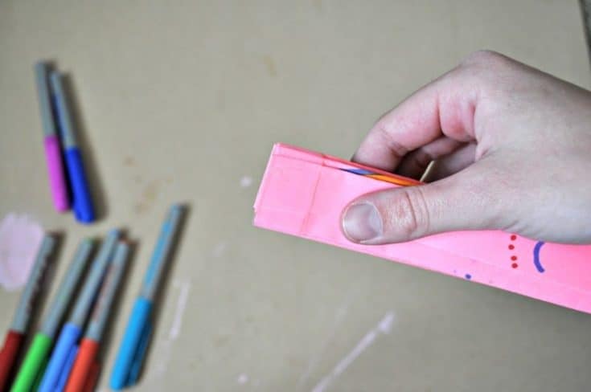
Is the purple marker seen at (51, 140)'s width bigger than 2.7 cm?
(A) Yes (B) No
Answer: (B) No
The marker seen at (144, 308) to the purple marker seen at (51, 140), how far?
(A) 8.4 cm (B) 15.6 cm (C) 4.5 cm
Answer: (B) 15.6 cm
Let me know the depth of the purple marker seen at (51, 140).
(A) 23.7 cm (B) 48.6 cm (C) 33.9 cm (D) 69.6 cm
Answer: (B) 48.6 cm
